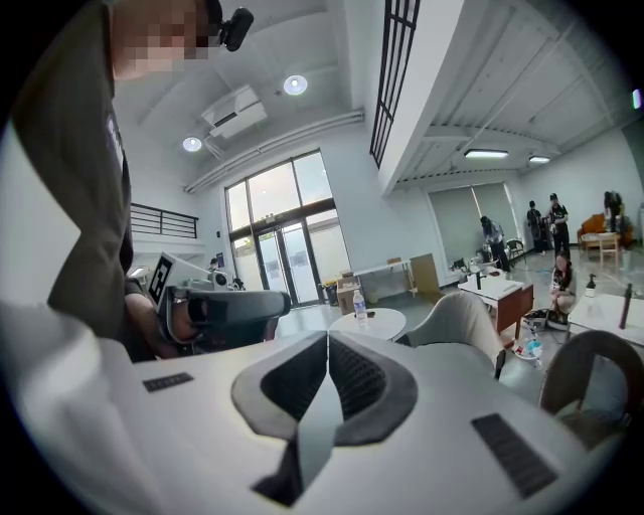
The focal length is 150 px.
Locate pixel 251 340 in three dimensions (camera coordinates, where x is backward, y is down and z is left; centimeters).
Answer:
(-13.3, 8.6, 7.6)

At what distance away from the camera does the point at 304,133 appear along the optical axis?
3.516 metres

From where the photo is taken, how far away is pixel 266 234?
4.256 m

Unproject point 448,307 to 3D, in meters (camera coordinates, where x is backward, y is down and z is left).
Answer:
(-0.669, 0.280, -0.659)

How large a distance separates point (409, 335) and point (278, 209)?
4.354 meters

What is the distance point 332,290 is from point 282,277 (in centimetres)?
154.0

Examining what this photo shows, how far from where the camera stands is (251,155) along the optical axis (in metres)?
3.767

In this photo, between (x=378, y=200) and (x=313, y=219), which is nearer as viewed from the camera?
(x=378, y=200)

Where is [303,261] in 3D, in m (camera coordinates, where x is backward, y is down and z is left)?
(-4.102, 0.145, 0.629)

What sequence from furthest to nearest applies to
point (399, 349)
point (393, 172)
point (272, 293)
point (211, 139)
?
point (211, 139), point (393, 172), point (272, 293), point (399, 349)

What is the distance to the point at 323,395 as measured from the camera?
2.235 feet

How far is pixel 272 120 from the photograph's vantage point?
347.0 centimetres

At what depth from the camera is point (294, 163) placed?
4.171m

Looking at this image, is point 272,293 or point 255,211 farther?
point 255,211

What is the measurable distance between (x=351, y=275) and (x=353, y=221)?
51.65 inches

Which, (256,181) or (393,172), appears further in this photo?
(256,181)

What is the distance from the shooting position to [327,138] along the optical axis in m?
3.742

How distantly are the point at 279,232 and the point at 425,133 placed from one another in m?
3.931

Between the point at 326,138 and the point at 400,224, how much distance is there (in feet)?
10.570

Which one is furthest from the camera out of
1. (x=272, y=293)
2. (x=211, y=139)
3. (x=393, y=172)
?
(x=211, y=139)

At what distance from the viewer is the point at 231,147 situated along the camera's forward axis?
12.409 feet

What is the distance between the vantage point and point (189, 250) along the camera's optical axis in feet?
12.109

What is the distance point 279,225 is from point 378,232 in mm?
2715
